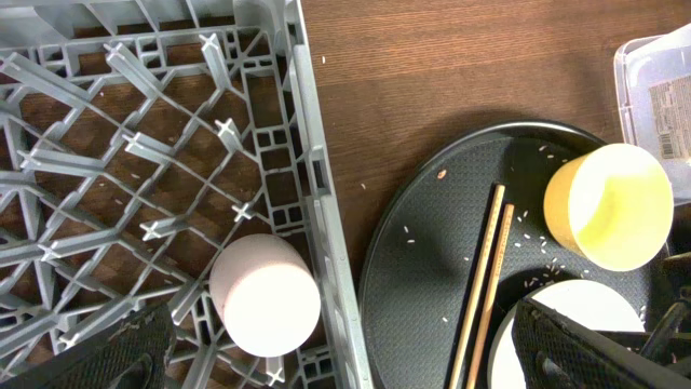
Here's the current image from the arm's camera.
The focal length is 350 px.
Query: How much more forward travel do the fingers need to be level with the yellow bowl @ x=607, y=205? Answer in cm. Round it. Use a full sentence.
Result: Measured along the approach axis, the fingertips are short of the yellow bowl @ x=607, y=205 by 25 cm.
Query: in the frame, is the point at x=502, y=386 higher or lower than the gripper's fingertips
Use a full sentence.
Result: The point at x=502, y=386 is lower in the frame.
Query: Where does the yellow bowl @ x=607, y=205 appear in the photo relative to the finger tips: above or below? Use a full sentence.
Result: In the photo, the yellow bowl @ x=607, y=205 is above the finger tips.
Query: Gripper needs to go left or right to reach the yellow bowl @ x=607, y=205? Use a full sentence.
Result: In this image, the yellow bowl @ x=607, y=205 sits on the gripper's right.
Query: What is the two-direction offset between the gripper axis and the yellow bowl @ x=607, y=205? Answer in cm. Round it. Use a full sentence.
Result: To center the yellow bowl @ x=607, y=205 on the tool axis, the gripper moves 27 cm right and 10 cm down.
